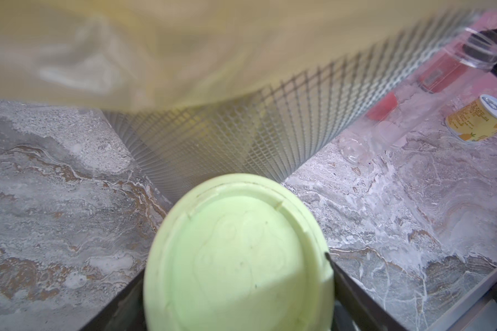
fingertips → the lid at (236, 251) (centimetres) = 2.6
